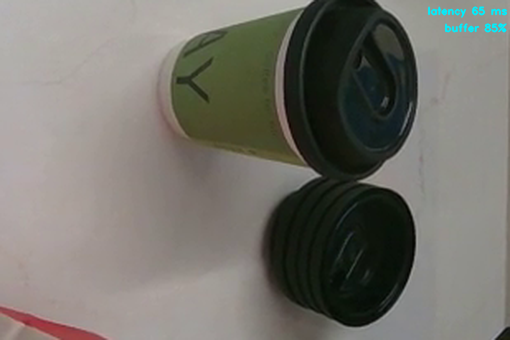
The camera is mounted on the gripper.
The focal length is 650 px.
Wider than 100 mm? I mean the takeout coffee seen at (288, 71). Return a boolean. False
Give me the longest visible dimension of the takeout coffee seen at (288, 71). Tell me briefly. close to 124 mm
